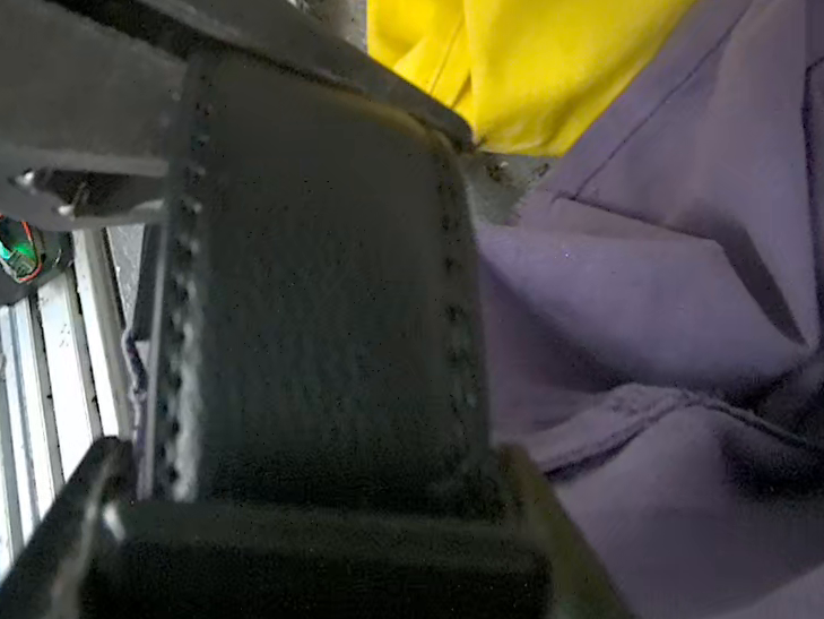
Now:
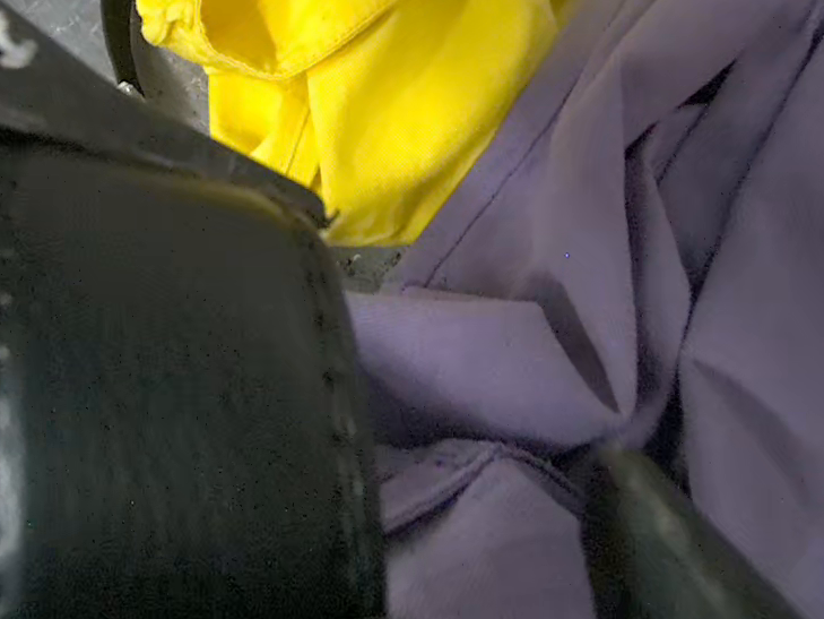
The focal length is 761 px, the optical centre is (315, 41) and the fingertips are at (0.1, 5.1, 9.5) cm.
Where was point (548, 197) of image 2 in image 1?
[715, 118]
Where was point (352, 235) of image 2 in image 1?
[499, 142]
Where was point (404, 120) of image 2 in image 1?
[559, 32]
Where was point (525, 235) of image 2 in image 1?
[686, 155]
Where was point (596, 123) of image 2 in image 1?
[773, 46]
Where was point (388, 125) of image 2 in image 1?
[542, 35]
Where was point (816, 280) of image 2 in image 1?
out of view
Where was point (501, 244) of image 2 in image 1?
[658, 162]
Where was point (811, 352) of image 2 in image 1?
out of view
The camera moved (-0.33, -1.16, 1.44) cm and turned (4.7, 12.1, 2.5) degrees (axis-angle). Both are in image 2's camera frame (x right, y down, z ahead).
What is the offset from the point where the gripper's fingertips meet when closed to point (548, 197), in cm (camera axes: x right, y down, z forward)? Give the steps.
In image 1: (715, 118)
Lens distortion: small, but non-square pixels can throw off triangulation
Estimated depth ≈ 32.6 cm
Right of the camera ≈ 10.0 cm
Down from the camera ≈ 6.2 cm
Offset = (right, down, depth) - fingertips = (10.0, 6.2, 32.6) - (0.1, 5.1, 9.5) = (9.9, 1.1, 23.1) cm
Between the fingers? no
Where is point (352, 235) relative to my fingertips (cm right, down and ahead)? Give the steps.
In image 1: (499, 142)
Lens distortion: small, but non-square pixels can throw off triangulation
Estimated depth ≈ 34.5 cm
Right of the camera ≈ 1.7 cm
Down from the camera ≈ 8.2 cm
Offset = (right, down, depth) - fingertips = (1.7, 8.2, 34.5) - (0.1, 5.1, 9.5) = (1.6, 3.1, 25.0) cm
Between the fingers? no
